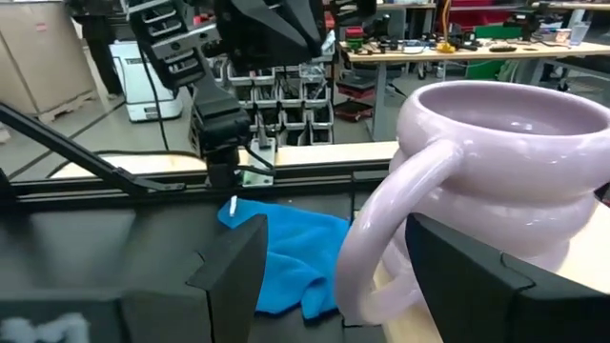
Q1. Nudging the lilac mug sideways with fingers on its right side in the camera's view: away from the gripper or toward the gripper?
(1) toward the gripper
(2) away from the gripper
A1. 1

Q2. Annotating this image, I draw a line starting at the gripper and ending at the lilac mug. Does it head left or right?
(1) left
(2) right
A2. 2

